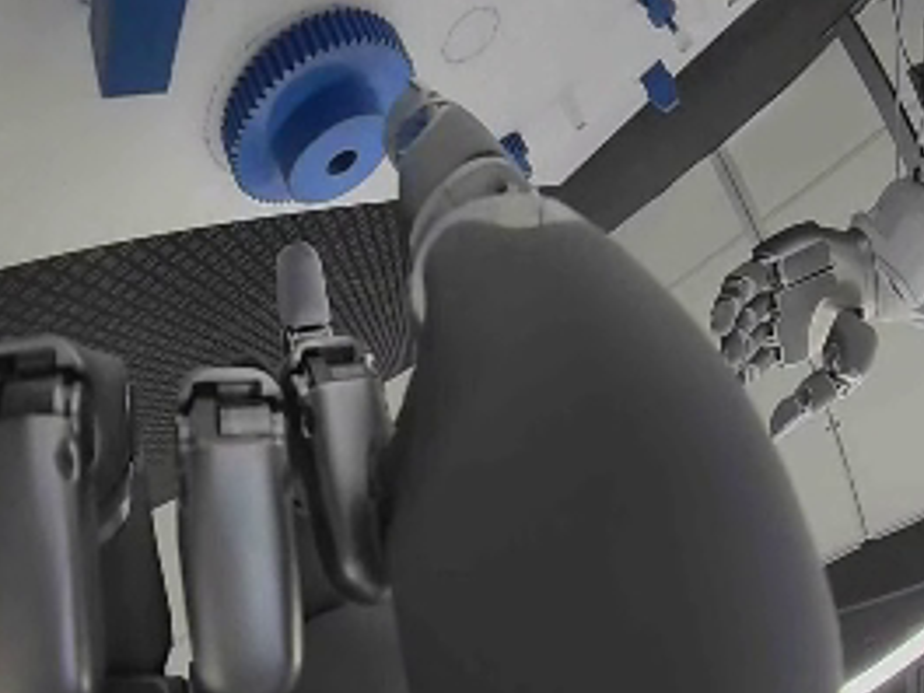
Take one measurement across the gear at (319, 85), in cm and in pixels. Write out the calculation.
True span ≈ 5.7 cm
Edge pixels: (278, 204), (346, 9)
Apparent span = √((346 - 278)² + (204 - 9)²) = 207 px
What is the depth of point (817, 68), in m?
1.015
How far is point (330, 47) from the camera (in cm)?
10.8
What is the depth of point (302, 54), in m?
0.106
